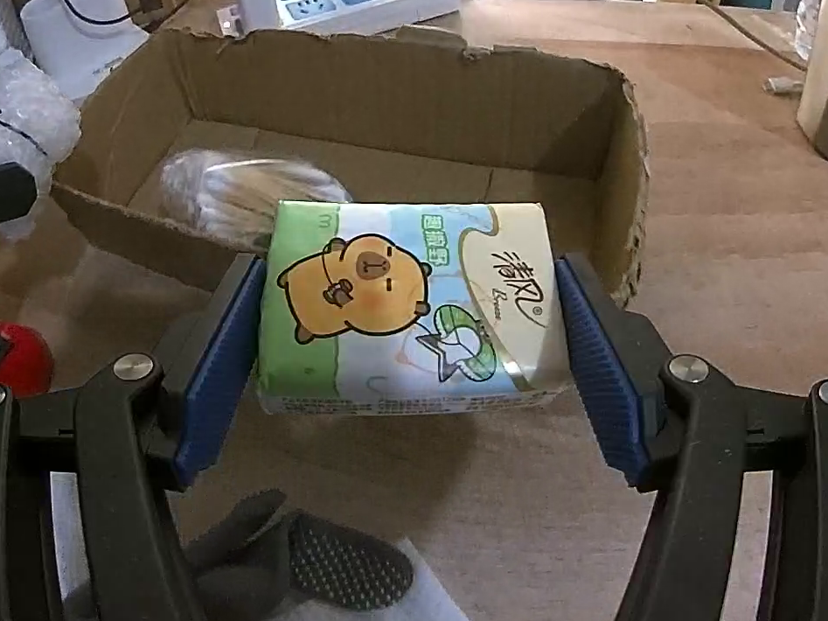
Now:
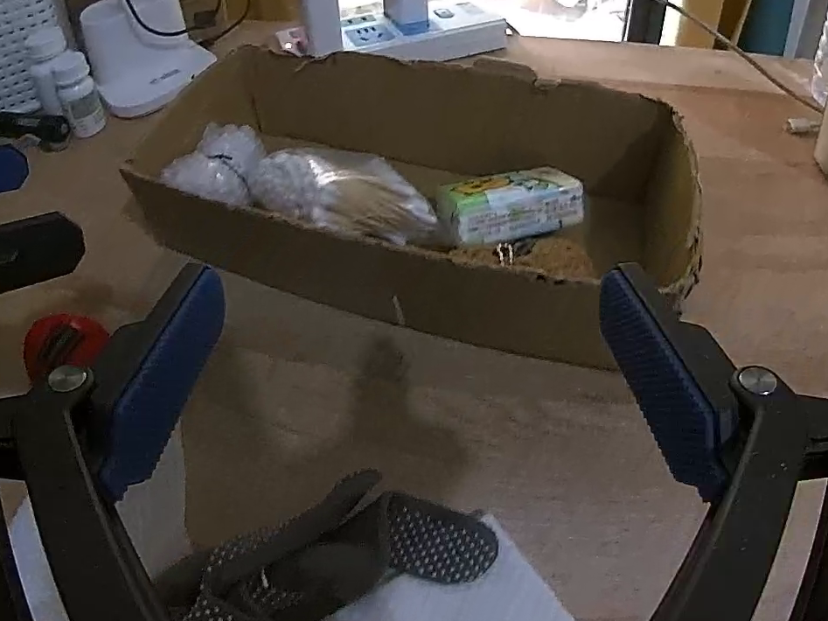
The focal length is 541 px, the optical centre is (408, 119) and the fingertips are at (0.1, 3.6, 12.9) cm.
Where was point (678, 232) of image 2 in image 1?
[625, 213]
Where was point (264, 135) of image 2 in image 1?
[196, 120]
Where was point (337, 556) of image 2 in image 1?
[237, 579]
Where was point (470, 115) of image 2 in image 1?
[399, 89]
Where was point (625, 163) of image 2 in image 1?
[573, 136]
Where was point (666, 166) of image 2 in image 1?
[619, 139]
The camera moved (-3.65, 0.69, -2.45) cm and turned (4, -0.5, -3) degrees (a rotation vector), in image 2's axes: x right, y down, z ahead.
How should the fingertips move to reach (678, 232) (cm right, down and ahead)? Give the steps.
Same point in image 1: (625, 213)
Lens distortion: too large to triangulate
Depth by eye ≈ 20.9 cm
Right of the camera ≈ 11.6 cm
Down from the camera ≈ 4.9 cm
Offset = (right, down, depth) − fingertips = (11.6, 4.9, 20.9) − (0.1, 3.6, 12.9) = (11.5, 1.3, 8.0) cm
Between the fingers? no
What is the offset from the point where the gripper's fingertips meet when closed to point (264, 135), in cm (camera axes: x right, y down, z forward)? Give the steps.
Same point in image 1: (196, 120)
Lens distortion: too large to triangulate
Depth by eye ≈ 35.4 cm
Right of the camera ≈ -9.7 cm
Down from the camera ≈ 1.1 cm
Offset = (right, down, depth) − fingertips = (-9.7, 1.1, 35.4) − (0.1, 3.6, 12.9) = (-9.8, -2.5, 22.5) cm
Between the fingers? no
